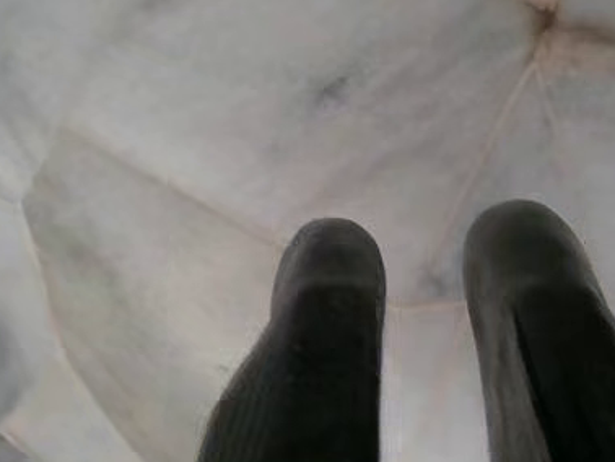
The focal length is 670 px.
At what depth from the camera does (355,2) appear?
24.94 inches

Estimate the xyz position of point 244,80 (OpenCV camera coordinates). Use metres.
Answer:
(-0.060, -0.148, 0.651)

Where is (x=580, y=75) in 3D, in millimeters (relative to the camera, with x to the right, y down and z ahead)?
(265, -152, 613)

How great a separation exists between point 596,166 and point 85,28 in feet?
1.703

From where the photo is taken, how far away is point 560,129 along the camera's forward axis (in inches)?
24.27

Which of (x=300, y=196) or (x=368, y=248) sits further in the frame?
(x=300, y=196)

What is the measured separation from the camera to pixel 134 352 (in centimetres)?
68.2

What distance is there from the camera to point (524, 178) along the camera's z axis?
62.2cm

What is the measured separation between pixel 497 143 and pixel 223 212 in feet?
0.905

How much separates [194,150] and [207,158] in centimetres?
1.5

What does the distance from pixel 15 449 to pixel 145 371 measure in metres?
0.157

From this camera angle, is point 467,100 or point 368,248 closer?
point 368,248

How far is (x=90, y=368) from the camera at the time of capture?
2.258ft

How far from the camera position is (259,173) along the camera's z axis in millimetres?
654

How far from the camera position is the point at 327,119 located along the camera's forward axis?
642mm

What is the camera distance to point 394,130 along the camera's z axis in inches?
24.98

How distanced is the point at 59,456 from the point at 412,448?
356 mm

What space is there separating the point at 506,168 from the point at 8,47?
1.652 ft

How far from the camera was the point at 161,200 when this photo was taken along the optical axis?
669 millimetres

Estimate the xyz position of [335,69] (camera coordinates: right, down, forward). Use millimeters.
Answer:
(28, -158, 639)
